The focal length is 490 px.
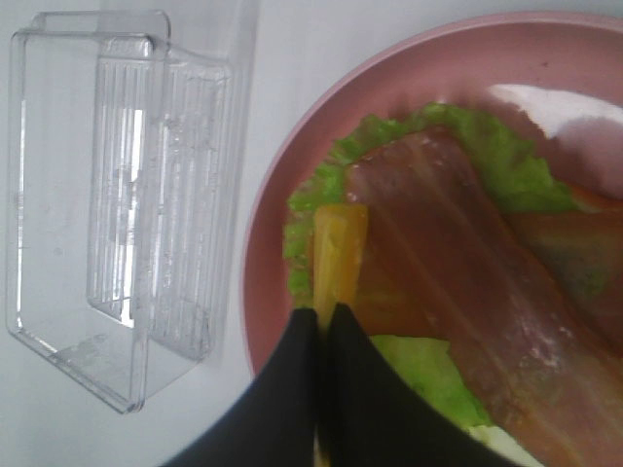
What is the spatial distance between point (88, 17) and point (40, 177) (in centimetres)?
14.6

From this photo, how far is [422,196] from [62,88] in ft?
0.934

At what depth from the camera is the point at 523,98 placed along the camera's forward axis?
0.564 feet

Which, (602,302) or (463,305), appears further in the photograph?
(463,305)

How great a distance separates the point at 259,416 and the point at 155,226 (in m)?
0.243

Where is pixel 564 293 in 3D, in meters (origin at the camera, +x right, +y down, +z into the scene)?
(0.074, 0.023, 0.144)

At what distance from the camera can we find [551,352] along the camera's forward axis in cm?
14.7

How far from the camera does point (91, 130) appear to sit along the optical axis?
0.330m

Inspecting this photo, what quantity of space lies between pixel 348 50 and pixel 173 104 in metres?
0.116

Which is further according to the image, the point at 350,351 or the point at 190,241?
the point at 190,241

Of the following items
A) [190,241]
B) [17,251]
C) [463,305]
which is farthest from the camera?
[17,251]

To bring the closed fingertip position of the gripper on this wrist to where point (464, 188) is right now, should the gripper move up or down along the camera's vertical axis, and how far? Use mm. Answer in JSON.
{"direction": "up", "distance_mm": 40}

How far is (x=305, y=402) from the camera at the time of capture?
81 mm

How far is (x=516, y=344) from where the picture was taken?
0.503 ft

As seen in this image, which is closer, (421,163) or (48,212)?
(421,163)

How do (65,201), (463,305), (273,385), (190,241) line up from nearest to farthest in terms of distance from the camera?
(273,385) < (463,305) < (190,241) < (65,201)

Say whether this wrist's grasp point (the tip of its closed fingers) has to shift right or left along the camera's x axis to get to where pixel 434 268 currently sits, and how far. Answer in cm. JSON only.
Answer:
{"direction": "right", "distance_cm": 4.2}

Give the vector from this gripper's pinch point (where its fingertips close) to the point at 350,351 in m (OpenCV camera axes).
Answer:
(0.007, -0.005, -0.027)

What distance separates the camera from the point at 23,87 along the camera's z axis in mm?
300

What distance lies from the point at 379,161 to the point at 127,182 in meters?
0.195

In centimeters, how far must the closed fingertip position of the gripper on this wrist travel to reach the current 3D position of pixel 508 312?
7.0

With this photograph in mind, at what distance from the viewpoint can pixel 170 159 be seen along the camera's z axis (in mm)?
287

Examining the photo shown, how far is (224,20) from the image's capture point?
0.256m

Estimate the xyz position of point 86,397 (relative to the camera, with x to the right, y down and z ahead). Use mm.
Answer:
(-169, 136, 369)

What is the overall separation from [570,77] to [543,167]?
0.034 m

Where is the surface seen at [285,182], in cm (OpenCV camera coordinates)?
(-1.1, -1.4, 20.9)

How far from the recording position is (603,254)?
0.451 ft
